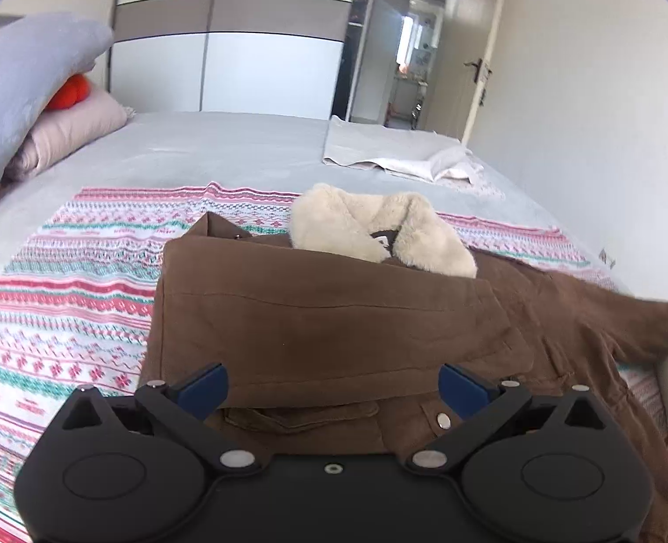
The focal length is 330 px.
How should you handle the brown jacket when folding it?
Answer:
Grip the fabric gently by an edge and fold it over slowly, smoothing out the wrinkles.
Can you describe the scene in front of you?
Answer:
A brown jacket with a fluffy cream collar lies partly folded on a striped, patterned cloth spread over a bed. Pillows are piled at the left, and a pale folded cloth lies farther back on the bed. Behind the bed are white and grey panels and an open door leading to another room.
What's the depth to the patterned blanket at <67, 272>? Give it in cm. A rough figure will do. Spell it out.
Answer:
Thirty-one centimetres
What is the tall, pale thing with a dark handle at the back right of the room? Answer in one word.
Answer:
Door
Which is nearer to us in this shot, the point at <418, 65> or the point at <593, 222>?
Answer:
The point at <593, 222>
Determine whether the fluffy cream collar at <374, 228> is located at a distance greater than 30 centimetres from the camera. Reply YES or NO.
Answer:
YES
Depth difference? the bed at <207, 148> vs. the brown jacket at <322, 316>. Give it in cm. A rough figure will do. Spell it out.
Answer:
Forty-six centimetres
